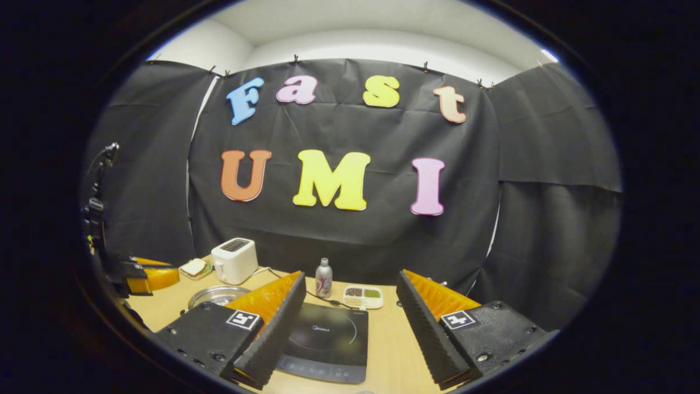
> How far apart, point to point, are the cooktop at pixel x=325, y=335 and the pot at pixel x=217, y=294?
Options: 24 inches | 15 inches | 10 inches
15 inches
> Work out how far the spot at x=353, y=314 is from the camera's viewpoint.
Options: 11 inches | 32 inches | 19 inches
19 inches
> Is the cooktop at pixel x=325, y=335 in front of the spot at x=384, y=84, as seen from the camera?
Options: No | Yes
Yes
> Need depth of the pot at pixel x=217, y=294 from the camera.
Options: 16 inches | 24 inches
16 inches
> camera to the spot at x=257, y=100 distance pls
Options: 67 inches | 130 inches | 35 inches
35 inches
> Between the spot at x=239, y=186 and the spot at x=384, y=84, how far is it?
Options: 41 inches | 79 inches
41 inches
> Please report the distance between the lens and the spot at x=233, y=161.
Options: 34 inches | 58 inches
34 inches
